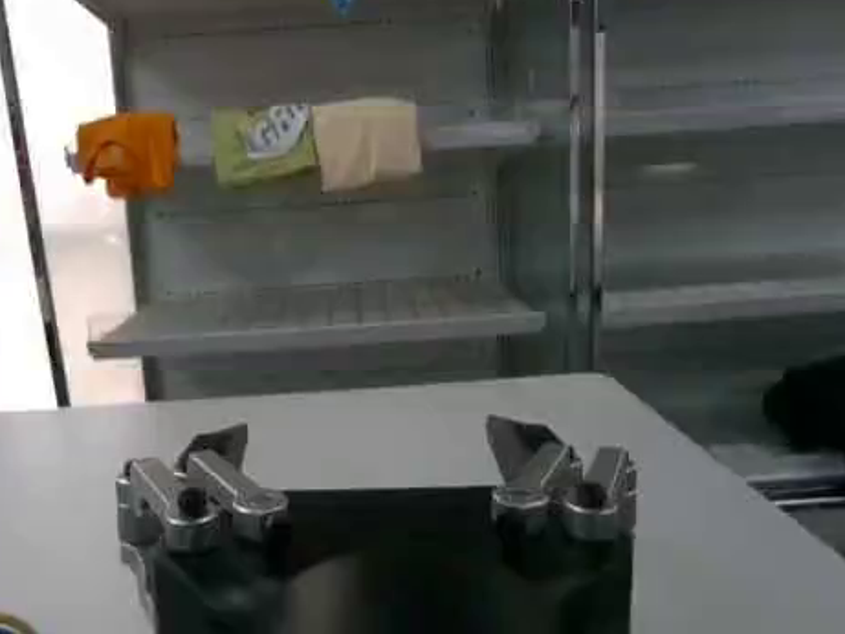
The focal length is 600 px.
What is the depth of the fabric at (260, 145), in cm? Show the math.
True span ≈ 17.8 cm
Endpoints: (215, 149), (312, 141)
Span in the image = sqrt((312 - 215)^2 + (149 - 141)^2) = 97 px
Depth = focal length * true span / span in the image = 600 * 17.8 / 97 = 110.1 cm
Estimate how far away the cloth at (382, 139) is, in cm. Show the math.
True span ≈ 18.6 cm
Endpoints: (318, 150), (418, 134)
Span in the image = sqrt((418 - 318)^2 + (150 - 134)^2) = 101 px
Depth = focal length * true span / span in the image = 600 * 18.6 / 101 = 110.5 cm
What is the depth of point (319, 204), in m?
1.483
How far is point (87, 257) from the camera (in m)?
1.733
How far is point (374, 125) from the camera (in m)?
1.099
